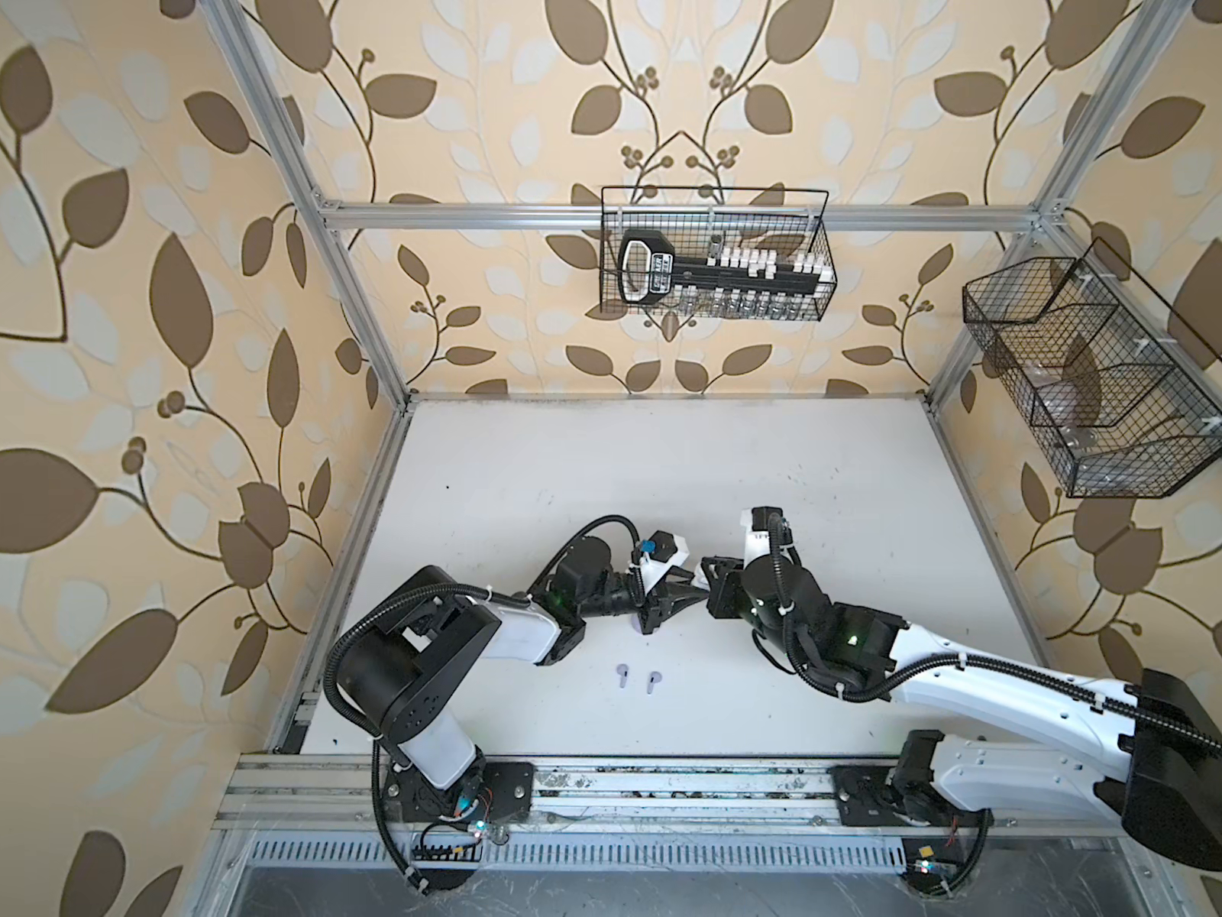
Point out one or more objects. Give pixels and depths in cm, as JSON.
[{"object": "aluminium base rail", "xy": [693, 817], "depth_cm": 74.6}]
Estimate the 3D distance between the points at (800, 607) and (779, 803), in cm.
37.3
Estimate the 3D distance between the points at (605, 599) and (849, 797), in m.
0.416
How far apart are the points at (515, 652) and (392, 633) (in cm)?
16.0
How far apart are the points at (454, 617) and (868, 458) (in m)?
0.875
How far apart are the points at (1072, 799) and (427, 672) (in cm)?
57.4
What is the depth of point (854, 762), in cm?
77.4
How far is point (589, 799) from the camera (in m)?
0.762
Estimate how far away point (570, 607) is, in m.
0.713
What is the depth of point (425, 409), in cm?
122.5
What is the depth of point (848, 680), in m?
0.548
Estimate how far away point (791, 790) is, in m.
0.763
